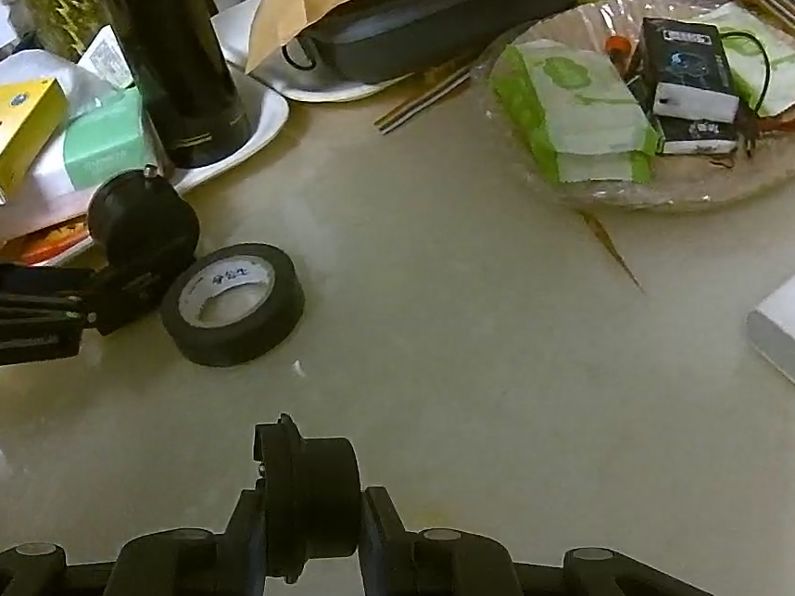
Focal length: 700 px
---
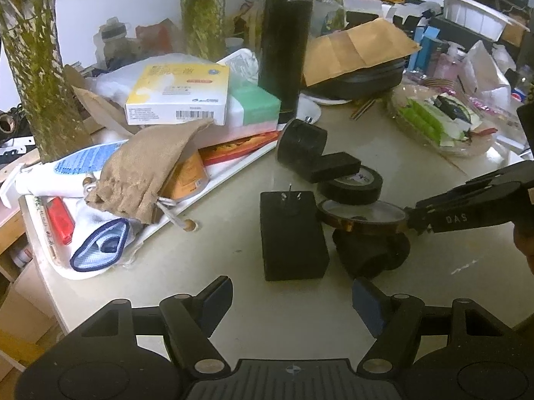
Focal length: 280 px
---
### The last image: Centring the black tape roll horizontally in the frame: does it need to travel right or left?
left

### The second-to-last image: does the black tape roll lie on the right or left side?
left

